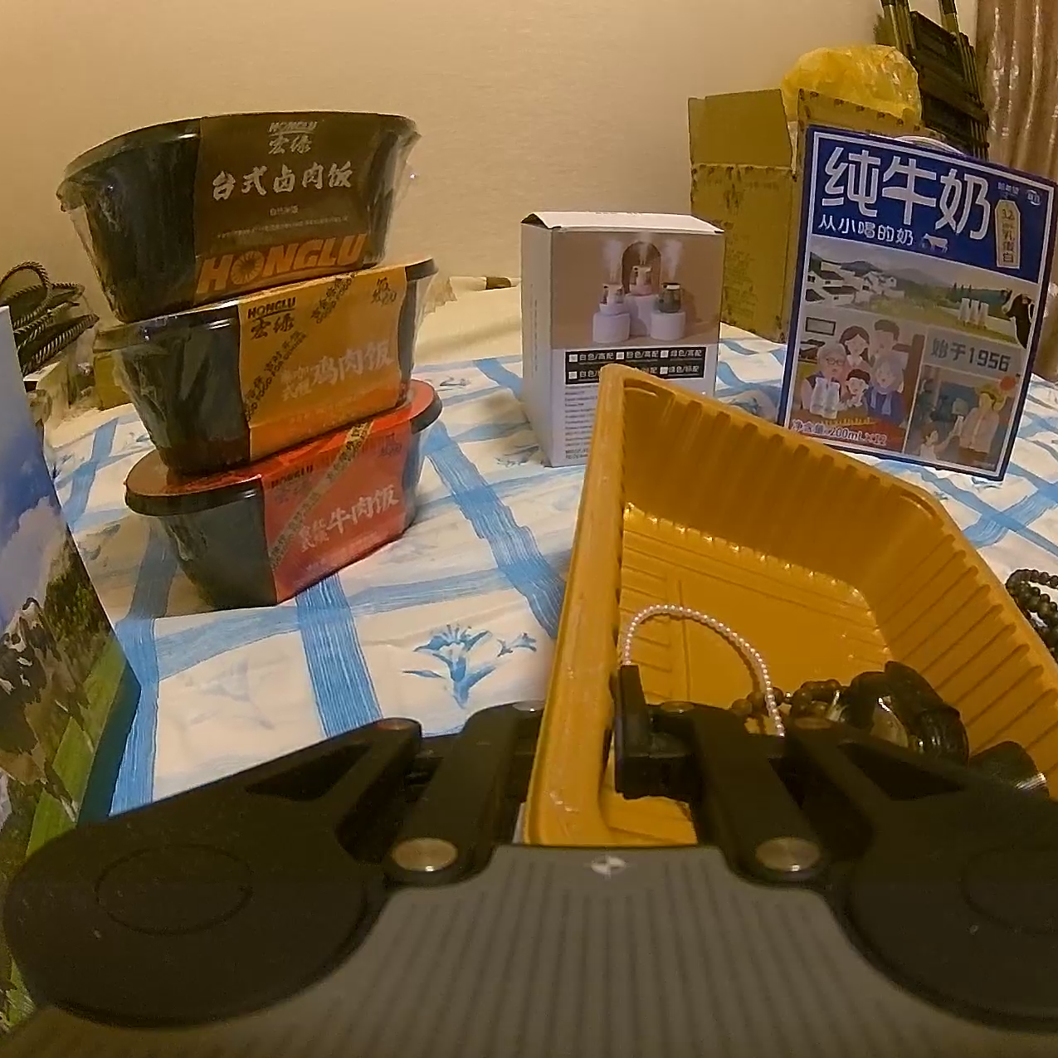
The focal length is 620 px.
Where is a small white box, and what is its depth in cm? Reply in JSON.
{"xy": [612, 286], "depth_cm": 41.8}
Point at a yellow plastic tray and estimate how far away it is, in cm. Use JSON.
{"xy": [833, 563], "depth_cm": 34.3}
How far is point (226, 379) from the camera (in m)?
0.249
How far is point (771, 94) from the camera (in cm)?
73.6
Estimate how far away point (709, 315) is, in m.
0.448
